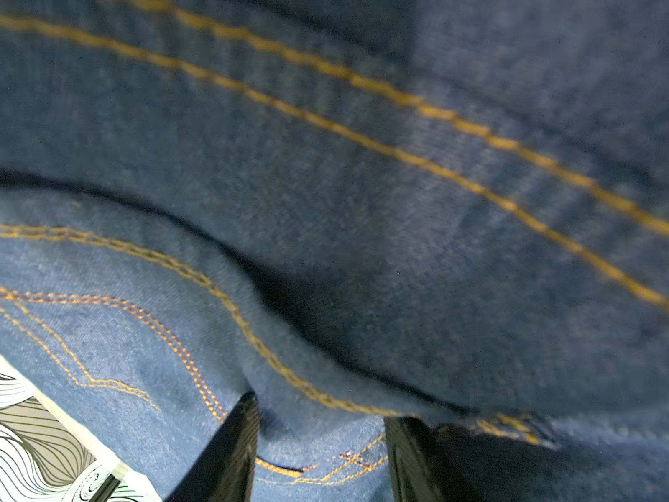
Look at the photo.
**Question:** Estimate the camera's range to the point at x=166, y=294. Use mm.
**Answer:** 90 mm

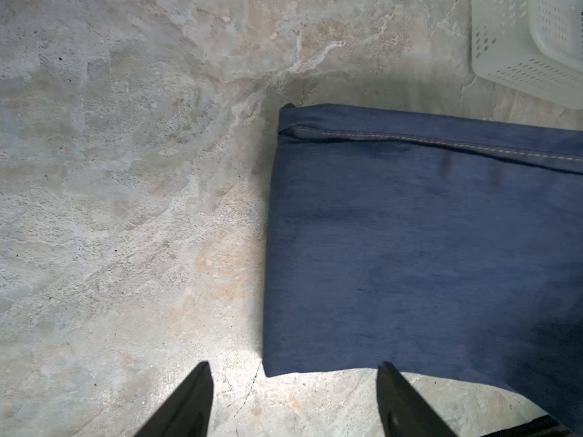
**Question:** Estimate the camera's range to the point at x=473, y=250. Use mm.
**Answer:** 227 mm

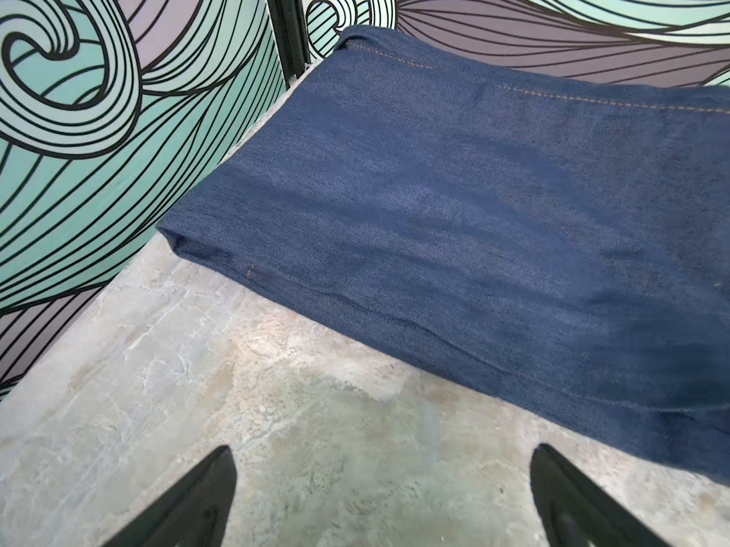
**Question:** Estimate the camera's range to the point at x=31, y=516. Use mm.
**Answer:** 138 mm

